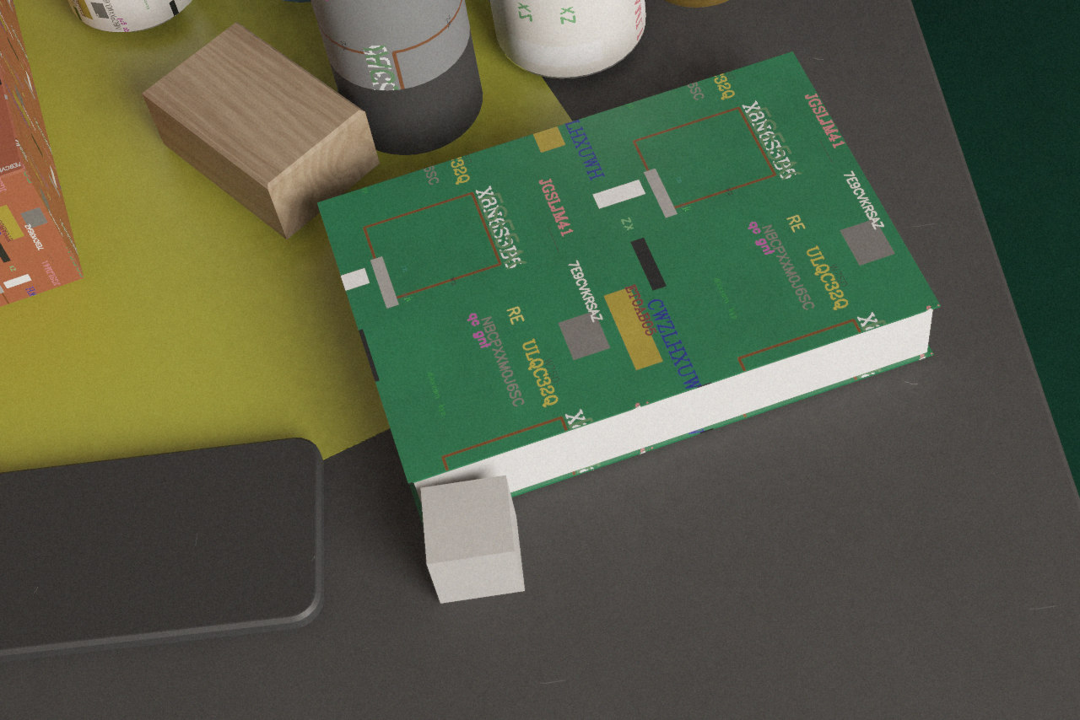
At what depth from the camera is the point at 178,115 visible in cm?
70.3

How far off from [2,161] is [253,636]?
20.6cm

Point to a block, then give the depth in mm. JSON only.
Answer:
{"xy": [261, 128], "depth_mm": 693}

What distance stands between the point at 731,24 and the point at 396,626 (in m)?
0.310

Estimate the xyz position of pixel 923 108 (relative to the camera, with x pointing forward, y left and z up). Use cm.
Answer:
(70.8, -15.8, 10.4)

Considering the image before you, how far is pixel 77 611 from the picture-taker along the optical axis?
0.609 m

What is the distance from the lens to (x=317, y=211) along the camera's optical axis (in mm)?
708

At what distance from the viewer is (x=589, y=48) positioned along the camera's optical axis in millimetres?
719

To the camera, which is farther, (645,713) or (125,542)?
(125,542)

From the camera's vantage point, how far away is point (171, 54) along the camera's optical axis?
0.773 metres

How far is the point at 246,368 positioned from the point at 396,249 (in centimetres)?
7.7

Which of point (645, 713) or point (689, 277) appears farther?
point (689, 277)

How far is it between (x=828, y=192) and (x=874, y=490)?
0.116 m

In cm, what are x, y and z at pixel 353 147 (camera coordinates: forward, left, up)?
(70.2, 7.6, 8.7)

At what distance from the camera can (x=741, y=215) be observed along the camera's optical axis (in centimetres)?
64.6

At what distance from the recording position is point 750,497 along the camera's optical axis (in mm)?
615

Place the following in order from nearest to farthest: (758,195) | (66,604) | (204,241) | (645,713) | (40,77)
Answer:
1. (645,713)
2. (66,604)
3. (758,195)
4. (204,241)
5. (40,77)

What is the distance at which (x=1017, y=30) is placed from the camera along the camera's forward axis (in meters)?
1.697
